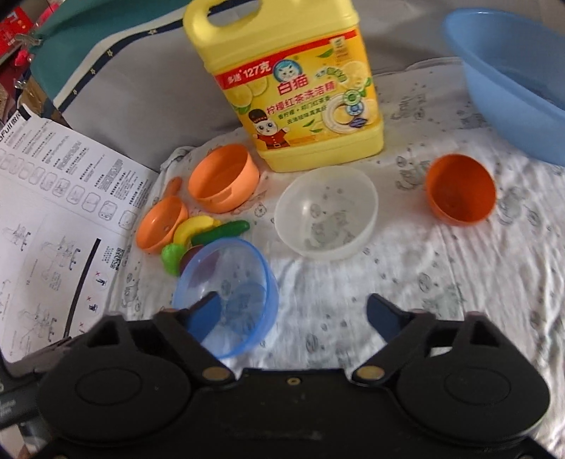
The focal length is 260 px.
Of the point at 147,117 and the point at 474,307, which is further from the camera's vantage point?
the point at 147,117

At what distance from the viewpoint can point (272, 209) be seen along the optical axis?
0.927 feet

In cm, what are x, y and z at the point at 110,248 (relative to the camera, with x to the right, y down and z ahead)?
(-33.2, 2.7, 39.5)

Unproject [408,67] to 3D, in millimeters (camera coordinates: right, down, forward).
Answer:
(165, -234, 291)

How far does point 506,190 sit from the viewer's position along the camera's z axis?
0.191 metres

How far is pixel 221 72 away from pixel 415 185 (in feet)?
0.697

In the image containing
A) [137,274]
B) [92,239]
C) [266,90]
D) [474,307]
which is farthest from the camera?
[92,239]

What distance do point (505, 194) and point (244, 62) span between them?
0.272m

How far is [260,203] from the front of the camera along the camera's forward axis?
29.5 centimetres

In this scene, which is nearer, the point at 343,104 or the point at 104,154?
the point at 343,104

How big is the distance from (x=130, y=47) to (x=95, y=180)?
278 millimetres

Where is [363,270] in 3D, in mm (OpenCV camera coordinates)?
(59, 32, 214)

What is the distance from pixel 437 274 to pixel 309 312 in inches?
4.40

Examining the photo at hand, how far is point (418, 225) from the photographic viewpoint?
0.702 ft

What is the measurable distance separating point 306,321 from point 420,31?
39.8 centimetres

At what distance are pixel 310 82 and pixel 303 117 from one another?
3.8cm

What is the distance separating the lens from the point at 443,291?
7.09 inches

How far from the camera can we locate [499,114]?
190mm

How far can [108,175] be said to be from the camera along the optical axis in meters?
0.451

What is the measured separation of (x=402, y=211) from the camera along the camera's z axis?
0.226 meters

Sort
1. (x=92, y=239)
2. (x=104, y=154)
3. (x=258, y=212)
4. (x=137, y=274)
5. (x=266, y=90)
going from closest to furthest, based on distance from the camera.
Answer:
(x=266, y=90) < (x=258, y=212) < (x=137, y=274) < (x=92, y=239) < (x=104, y=154)

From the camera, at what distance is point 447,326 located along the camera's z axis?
7.5cm

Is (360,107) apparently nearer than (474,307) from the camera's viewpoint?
No
